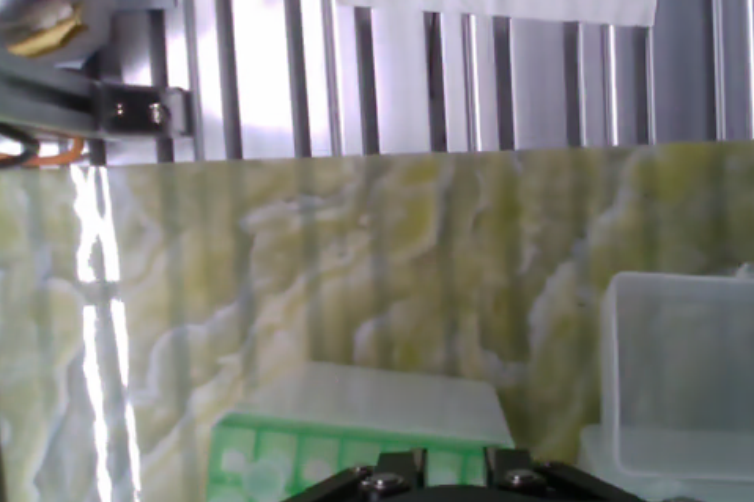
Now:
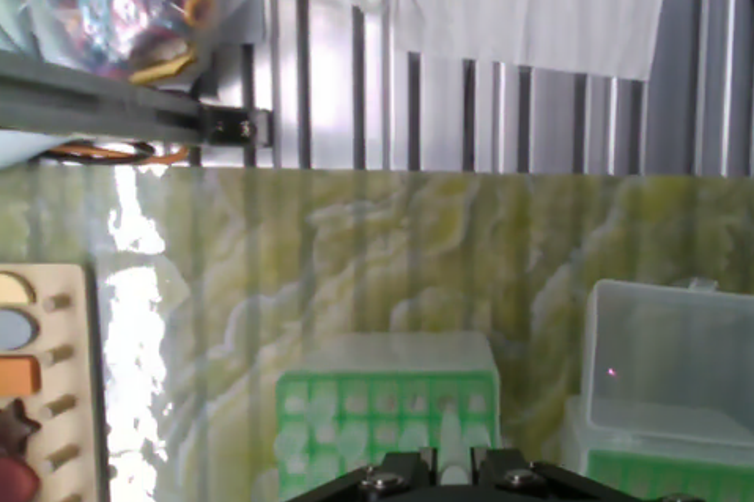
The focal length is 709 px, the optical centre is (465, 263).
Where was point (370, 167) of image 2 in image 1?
[316, 153]
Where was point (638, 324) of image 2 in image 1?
[662, 330]
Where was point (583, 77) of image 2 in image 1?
[573, 26]
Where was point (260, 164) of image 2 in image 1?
[179, 158]
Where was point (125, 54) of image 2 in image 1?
out of view
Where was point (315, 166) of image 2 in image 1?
[247, 155]
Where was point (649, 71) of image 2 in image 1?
[653, 15]
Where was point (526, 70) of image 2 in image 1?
[503, 21]
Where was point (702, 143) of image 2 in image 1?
[727, 101]
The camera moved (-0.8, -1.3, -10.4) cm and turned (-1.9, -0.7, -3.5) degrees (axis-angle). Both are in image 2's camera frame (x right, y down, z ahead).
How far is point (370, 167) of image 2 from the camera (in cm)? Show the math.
Match in image 1: (316, 153)
Lens distortion: small
With the camera's turn undone = (316, 153) rotated by (1.9, 0.7, 3.5) degrees = (332, 120)
Shift in y = 120 - 167 = -47 px
Pixels from centre = 120 - 263 = -143 px
Depth = (focal length * move down - pixels from centre * move ahead) / shift = (709 * (-1.3) - (-143) * (-10.4)) / (-47) = (-921.7 - 1487.2) / (-47) = -2408.9 / (-47) = 51.3 cm
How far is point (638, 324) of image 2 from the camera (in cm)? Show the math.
Match in image 1: (662, 330)
Lens distortion: small
With the camera's turn undone = (662, 330) rotated by (1.9, 0.7, 3.5) degrees = (667, 319)
Shift in x = 667 - 638 = 29 px
Pixels from centre = 667 - 465 = 202 px
Depth = (focal length * move right - pixels from centre * move ahead) / shift = (709 * (-0.8) - 202 * (-10.4)) / 29 = (-567.2 - (-2100.8)) / 29 = 1533.6 / 29 = 52.9 cm
